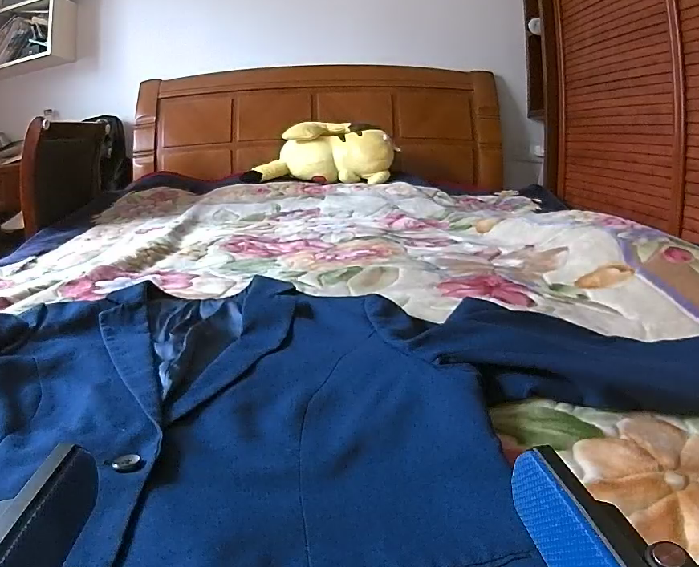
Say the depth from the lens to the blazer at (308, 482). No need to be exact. 27cm.
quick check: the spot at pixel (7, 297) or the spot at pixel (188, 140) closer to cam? The spot at pixel (7, 297), it seems.
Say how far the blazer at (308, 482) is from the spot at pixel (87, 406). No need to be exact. I'd say 18cm.
